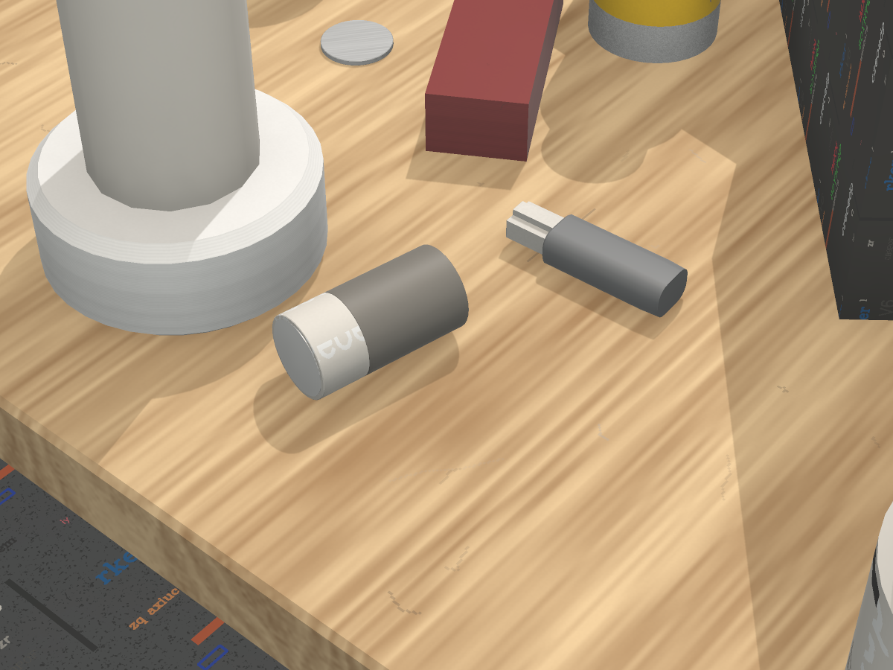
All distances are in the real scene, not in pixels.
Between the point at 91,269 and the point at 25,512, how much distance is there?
84.9 centimetres

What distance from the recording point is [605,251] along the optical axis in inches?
20.67

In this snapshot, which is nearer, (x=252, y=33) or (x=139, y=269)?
(x=139, y=269)

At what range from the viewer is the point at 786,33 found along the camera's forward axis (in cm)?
62.4

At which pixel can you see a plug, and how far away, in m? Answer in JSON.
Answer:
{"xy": [599, 257], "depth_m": 0.524}

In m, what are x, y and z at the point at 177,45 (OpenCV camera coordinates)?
(-0.071, -0.076, 0.468)

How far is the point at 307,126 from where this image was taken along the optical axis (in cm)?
53.6

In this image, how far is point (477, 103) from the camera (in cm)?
56.4

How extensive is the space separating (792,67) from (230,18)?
223 millimetres

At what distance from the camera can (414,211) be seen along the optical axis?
559 millimetres

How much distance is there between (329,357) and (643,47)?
7.65 inches

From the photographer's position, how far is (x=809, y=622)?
44.2cm

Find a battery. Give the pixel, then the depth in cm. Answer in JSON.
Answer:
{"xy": [370, 321], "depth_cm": 48.9}

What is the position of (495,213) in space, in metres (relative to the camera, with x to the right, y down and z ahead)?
(0.015, -0.038, 0.558)

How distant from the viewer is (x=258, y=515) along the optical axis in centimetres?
46.8

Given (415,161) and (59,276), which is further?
(415,161)

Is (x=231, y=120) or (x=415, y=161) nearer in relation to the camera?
(x=231, y=120)

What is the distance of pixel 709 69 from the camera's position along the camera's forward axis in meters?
0.614

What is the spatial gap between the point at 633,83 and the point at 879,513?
19.9 centimetres
